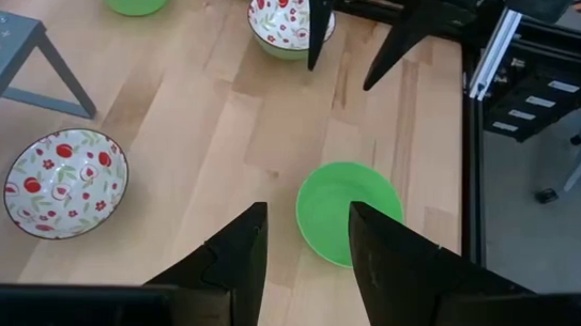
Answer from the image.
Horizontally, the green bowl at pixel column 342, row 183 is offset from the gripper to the right.
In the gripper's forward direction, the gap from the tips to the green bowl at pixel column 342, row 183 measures 30 cm.
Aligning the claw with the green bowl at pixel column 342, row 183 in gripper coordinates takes 8 cm right and 12 cm down.
